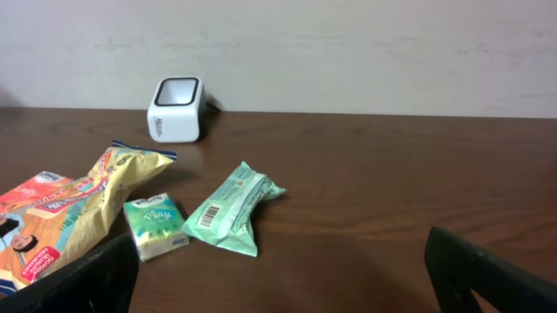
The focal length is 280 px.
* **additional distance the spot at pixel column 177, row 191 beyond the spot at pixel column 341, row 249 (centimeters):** 9.0
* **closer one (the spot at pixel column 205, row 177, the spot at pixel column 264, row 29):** spot at pixel column 205, row 177
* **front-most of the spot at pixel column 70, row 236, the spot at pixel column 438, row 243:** spot at pixel column 438, row 243
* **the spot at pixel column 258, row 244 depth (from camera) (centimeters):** 30.6
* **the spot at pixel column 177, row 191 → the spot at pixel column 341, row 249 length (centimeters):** 22.8
